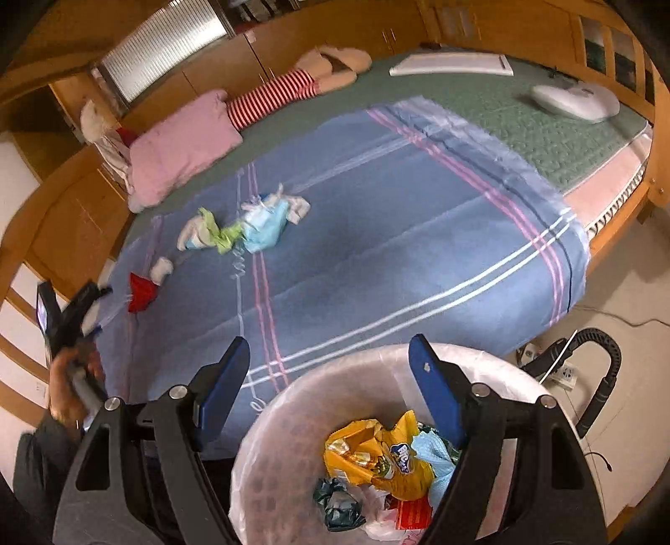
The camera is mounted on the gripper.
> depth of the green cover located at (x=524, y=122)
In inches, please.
In camera coordinates, the green cover located at (x=524, y=122) has a depth of 14.0 in.
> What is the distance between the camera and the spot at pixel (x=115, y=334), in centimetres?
From where the picture was taken, the spot at pixel (x=115, y=334) is about 42.6 cm away.
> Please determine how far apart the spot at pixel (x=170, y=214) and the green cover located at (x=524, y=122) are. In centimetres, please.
The green cover located at (x=524, y=122) lies at a distance from the spot at pixel (x=170, y=214) of about 96.4 cm.
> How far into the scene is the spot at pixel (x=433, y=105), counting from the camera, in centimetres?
The spot at pixel (x=433, y=105) appears at a camera distance of 48.6 cm.
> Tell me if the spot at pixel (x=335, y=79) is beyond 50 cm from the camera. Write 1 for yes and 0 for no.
1
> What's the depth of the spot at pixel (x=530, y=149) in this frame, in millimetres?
The spot at pixel (x=530, y=149) has a depth from the camera of 307 mm.
